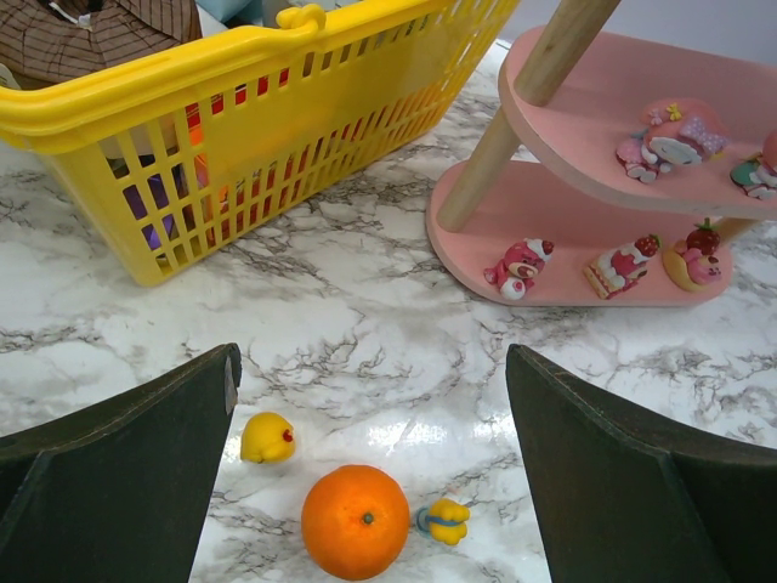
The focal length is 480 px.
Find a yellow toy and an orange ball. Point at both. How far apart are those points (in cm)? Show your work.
Yellow toy: pixel (268, 442), depth ~ 32.9 cm
Orange ball: pixel (355, 510), depth ~ 31.1 cm
Gap in the image plane ~ 7.3 cm
Depth gap = 32.9 - 31.1 = 1.8 cm
Total distance = sqrt(gap in the image plane**2 + depth gap**2) = sqrt(7.3**2 + 1.8**2) = 7.5 cm
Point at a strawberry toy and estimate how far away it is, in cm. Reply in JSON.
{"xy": [705, 239], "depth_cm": 51.0}
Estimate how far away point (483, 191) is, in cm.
42.5
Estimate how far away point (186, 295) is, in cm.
41.3
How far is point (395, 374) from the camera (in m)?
0.432
